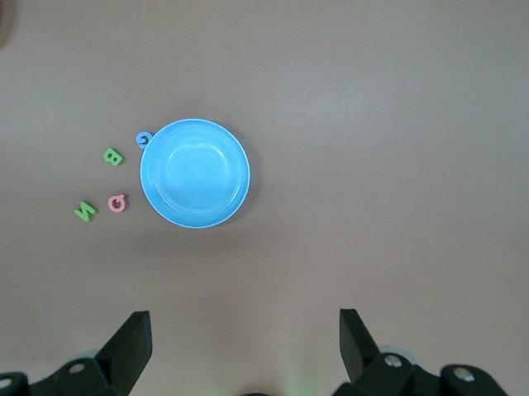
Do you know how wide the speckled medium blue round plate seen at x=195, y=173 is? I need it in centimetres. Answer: 20.0
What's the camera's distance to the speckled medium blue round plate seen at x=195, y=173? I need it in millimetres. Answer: 594
